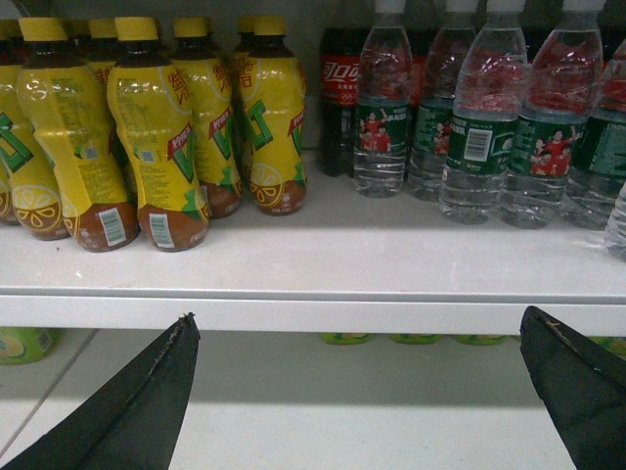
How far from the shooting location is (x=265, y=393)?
54.8 centimetres

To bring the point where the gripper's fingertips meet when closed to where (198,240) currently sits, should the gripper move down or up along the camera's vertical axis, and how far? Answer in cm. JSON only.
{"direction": "up", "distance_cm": 2.6}

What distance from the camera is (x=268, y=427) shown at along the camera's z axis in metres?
0.502

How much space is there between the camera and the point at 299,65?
39.6cm

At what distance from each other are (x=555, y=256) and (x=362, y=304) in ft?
0.677

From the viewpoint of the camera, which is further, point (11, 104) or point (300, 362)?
point (300, 362)

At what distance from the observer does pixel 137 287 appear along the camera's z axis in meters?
0.341

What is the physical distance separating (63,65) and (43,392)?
46.4 centimetres

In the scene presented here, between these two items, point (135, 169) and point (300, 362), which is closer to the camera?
point (135, 169)

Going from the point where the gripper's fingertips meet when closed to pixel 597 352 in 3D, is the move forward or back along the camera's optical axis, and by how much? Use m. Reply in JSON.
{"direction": "back", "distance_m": 0.019}

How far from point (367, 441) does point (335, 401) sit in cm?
6.8

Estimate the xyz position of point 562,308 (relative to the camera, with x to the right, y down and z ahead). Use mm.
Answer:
(205, 55, 329)

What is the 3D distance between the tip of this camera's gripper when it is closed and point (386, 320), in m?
0.245

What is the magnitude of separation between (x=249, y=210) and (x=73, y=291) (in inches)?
8.02

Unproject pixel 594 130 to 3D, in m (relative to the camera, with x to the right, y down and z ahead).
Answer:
(0.273, -0.113, 0.388)

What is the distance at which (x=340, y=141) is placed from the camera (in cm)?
52.7

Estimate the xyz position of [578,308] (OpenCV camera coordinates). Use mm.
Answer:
(217, 55, 328)

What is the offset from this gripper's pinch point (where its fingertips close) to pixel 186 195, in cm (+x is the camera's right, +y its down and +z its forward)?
(-13.4, -6.8, 26.8)

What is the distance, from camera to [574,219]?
0.433 m

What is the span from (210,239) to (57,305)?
0.147m

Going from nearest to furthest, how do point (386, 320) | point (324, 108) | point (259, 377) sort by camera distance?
point (386, 320) → point (324, 108) → point (259, 377)

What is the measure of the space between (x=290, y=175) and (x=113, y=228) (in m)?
0.186

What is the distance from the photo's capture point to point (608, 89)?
0.370 m

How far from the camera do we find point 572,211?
432mm

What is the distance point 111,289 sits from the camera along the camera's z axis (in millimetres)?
339

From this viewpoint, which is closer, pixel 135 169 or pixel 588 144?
pixel 135 169

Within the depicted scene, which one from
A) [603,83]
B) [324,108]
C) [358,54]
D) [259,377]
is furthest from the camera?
[259,377]
